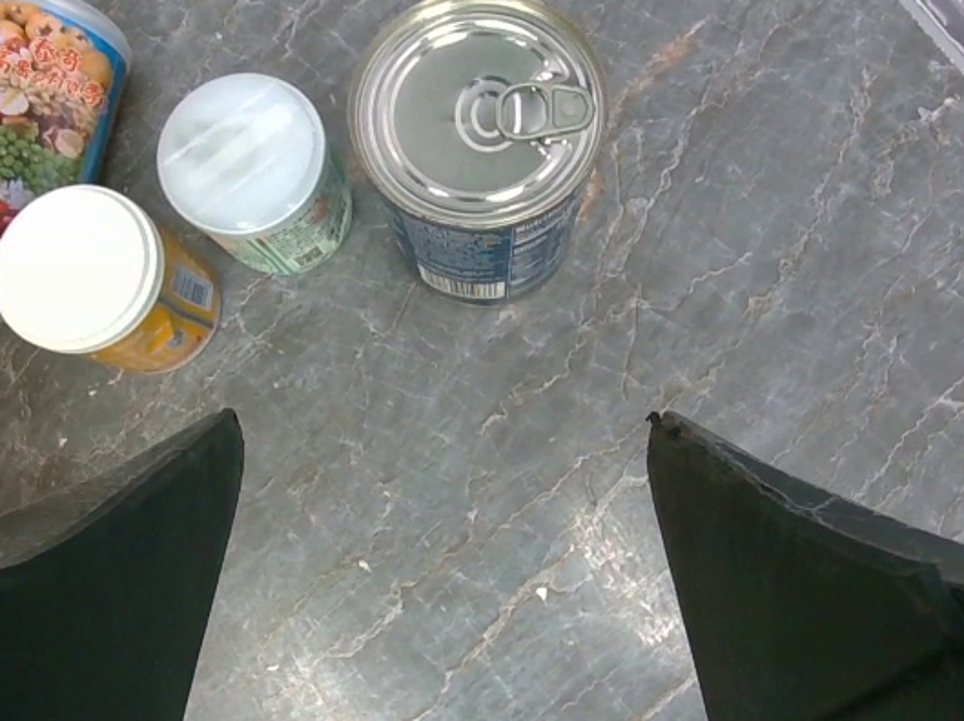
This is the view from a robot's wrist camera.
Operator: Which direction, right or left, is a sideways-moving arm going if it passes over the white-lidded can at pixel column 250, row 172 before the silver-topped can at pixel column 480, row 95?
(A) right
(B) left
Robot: A
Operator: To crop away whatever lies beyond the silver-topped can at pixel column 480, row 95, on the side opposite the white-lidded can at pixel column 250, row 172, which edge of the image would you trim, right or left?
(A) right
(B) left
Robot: A
